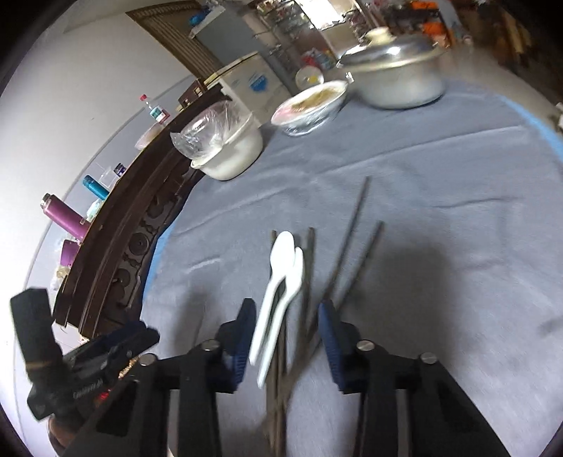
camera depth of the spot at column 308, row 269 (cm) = 22.1
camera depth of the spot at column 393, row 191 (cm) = 21.0
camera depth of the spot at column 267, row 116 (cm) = 166.2
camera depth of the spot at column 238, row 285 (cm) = 26.7
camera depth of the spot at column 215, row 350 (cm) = 7.6
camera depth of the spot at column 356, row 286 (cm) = 18.3
